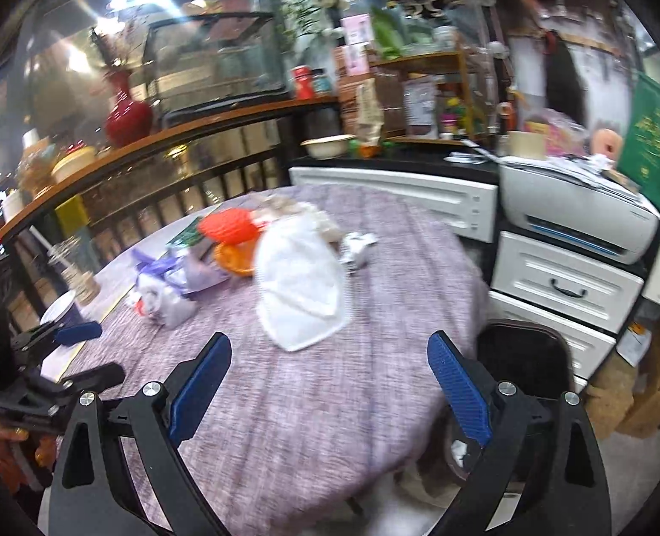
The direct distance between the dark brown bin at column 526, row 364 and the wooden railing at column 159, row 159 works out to 1776 millimeters.
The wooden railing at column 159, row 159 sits 1179 millimeters from the camera.
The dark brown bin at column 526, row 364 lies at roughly 388 millimeters from the camera.
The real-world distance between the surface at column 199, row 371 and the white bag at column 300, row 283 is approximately 154 millimeters.
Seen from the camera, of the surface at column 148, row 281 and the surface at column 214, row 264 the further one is the surface at column 214, row 264.
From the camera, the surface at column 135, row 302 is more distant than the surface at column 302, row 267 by 98 millimeters.
